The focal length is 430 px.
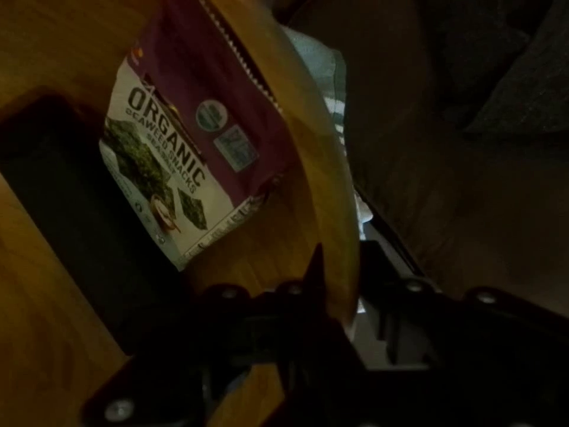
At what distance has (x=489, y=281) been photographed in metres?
0.591

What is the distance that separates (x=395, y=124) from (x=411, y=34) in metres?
0.108

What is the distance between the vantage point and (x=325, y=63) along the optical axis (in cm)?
39.6

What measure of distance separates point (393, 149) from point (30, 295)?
450 mm

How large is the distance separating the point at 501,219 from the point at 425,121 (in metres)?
0.158

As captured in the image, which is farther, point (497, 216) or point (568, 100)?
point (497, 216)

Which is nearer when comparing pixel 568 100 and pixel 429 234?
pixel 568 100

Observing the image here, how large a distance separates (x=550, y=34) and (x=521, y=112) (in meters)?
0.083

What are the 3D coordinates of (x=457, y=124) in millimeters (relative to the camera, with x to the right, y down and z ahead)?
(201, -104, 515)

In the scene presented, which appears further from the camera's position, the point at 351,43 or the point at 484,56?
the point at 351,43

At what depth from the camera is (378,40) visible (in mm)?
546

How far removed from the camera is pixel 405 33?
536 millimetres

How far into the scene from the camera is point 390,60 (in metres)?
0.544

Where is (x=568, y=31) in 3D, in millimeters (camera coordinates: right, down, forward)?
(296, -190, 467)

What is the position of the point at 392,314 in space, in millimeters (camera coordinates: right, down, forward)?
(29, 27, 117)

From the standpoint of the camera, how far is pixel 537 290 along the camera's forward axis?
58.5 centimetres

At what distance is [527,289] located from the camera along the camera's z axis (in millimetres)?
586

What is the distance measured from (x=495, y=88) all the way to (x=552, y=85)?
0.191ft

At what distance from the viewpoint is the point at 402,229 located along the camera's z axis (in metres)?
0.597

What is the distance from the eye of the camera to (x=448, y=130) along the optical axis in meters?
0.539

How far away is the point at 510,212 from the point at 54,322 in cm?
52.5
